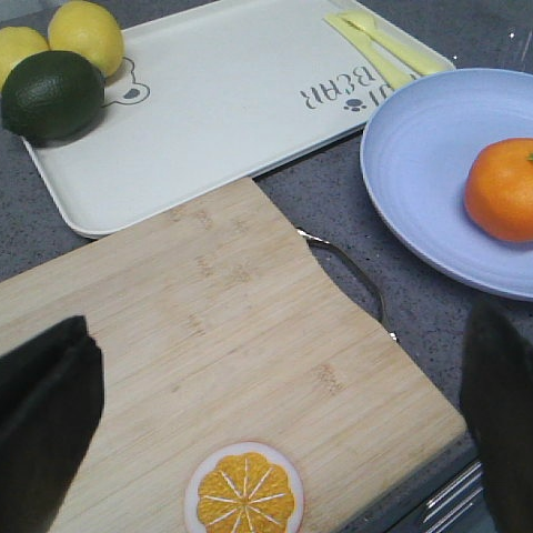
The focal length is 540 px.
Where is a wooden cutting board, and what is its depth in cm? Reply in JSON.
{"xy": [205, 356], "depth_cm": 32.2}
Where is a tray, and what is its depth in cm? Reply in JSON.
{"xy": [238, 112], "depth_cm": 49.7}
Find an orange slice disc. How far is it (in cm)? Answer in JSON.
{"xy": [245, 489], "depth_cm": 27.1}
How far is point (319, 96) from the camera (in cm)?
51.2
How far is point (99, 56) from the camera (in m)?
0.49
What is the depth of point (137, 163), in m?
0.45
